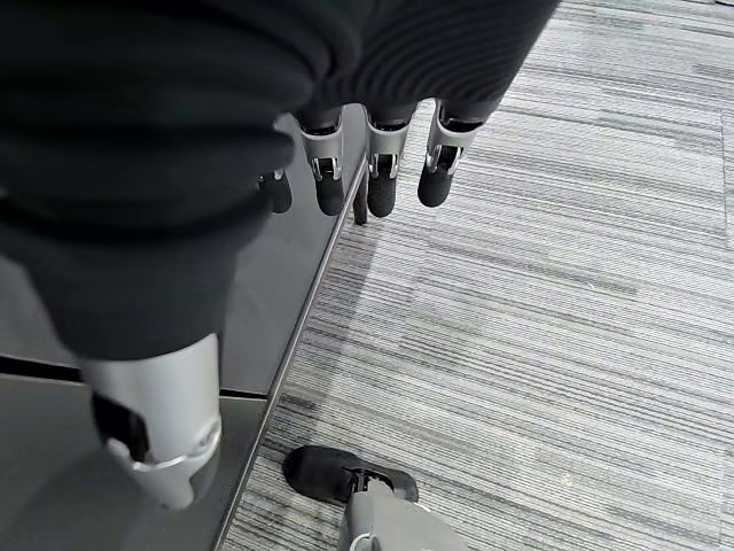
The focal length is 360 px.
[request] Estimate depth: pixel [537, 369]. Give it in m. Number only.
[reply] 0.549
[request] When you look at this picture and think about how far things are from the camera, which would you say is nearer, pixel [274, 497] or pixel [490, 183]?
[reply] pixel [274, 497]
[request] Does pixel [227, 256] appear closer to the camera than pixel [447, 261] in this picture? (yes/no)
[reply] yes
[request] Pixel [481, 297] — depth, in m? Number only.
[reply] 0.597
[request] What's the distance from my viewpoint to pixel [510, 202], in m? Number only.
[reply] 0.662
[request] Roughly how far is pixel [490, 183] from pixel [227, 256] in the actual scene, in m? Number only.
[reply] 0.709
